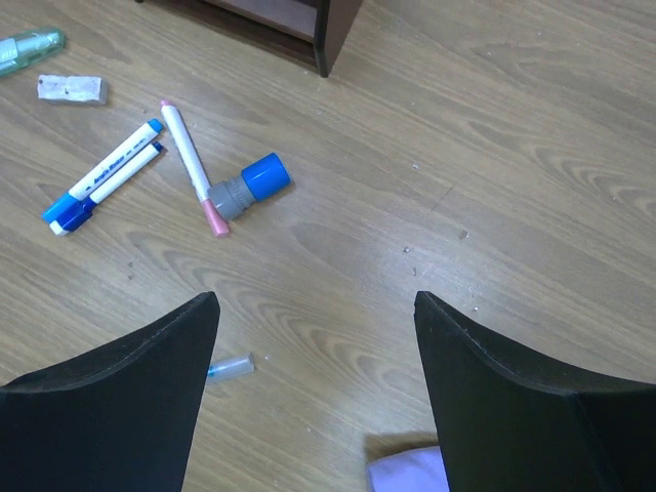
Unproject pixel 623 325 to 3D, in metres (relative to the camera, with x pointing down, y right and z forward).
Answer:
(0.060, 0.229, 0.310)

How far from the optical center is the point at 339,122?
1.093 feet

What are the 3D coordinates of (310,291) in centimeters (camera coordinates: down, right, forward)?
(3.5, -1.7, 32.4)

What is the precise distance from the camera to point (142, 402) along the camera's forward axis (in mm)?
91

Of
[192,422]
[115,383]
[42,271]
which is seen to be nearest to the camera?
[115,383]

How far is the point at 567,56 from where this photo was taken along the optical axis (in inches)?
12.94

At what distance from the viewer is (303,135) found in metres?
0.33

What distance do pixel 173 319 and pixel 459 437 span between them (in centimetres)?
8.3

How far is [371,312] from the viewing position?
320 mm

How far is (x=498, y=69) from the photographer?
330 mm

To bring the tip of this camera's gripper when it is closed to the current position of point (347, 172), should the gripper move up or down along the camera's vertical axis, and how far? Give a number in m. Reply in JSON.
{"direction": "up", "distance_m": 0.081}

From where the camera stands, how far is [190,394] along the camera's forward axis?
0.393 feet

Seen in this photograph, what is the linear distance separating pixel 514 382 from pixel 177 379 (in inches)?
3.40

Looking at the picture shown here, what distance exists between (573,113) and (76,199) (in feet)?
1.36

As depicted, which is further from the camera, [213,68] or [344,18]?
[213,68]

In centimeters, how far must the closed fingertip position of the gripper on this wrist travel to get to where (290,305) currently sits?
17.8

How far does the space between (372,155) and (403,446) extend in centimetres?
23.2

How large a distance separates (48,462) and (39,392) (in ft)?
0.04

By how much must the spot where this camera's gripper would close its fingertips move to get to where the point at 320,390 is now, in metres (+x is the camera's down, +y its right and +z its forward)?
(0.092, -0.002, 0.168)

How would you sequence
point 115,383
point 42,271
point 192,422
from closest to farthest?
point 115,383, point 192,422, point 42,271

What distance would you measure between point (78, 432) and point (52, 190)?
344 mm

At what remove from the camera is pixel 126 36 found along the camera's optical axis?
1.140 feet

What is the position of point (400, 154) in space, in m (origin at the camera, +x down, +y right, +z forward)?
(-0.077, 0.057, 0.329)

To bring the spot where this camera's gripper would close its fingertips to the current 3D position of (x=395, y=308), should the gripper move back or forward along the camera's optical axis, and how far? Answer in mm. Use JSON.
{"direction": "forward", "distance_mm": 171}

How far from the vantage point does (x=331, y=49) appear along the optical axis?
310 mm

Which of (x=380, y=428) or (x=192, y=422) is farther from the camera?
(x=380, y=428)

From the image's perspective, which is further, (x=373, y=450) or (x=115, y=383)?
(x=373, y=450)
